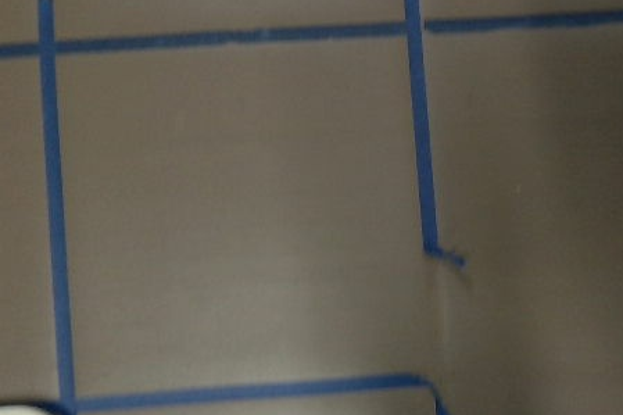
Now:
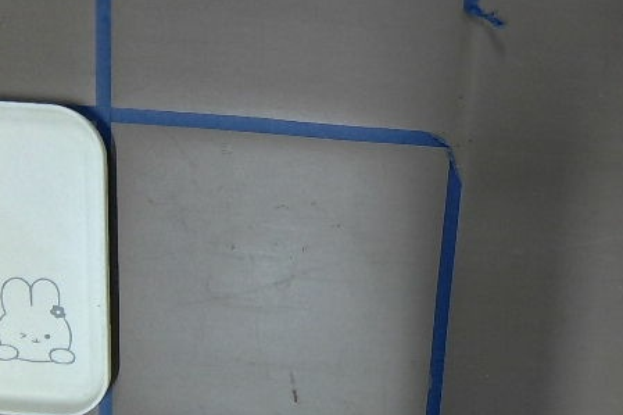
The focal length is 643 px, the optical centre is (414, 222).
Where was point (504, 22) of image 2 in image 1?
[465, 257]
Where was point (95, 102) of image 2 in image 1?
[58, 395]
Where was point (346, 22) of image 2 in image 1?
[310, 278]
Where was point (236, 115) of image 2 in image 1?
[207, 387]
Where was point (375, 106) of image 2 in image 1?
[349, 355]
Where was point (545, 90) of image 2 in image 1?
[518, 313]
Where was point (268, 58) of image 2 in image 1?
[235, 325]
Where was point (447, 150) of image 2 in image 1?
[430, 387]
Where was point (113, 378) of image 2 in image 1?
out of view
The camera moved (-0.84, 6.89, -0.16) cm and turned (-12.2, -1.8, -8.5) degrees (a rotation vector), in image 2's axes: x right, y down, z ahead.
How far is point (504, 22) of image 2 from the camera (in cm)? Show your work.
In image 1: (465, 257)
Lens distortion: small
Corrected for the turn = (465, 257) rotated by (12.2, 1.8, 8.5) degrees = (490, 128)
Disparity in y = 128 - 22 = 106 px
Pixels from centre = 128 - 222 = -94 px
Depth = (focal length · move down - pixels from centre · move ahead) / disparity = (643 · 6.89 - (-94) · (-0.16)) / 106 = (4430.27 - 15.04) / 106 = 4415.23 / 106 = 41.7 cm
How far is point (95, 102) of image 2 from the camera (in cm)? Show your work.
In image 1: (58, 395)
Lens distortion: small
Corrected for the turn = (58, 395) rotated by (12.2, 1.8, 8.5) degrees = (82, 203)
Disparity in y = 203 - 102 = 101 px
Pixels from centre = 203 - 222 = -19 px
Depth = (focal length · move down - pixels from centre · move ahead) / disparity = (643 · 6.89 - (-19) · (-0.16)) / 101 = (4430.27 - 3.04) / 101 = 4427.23 / 101 = 43.8 cm
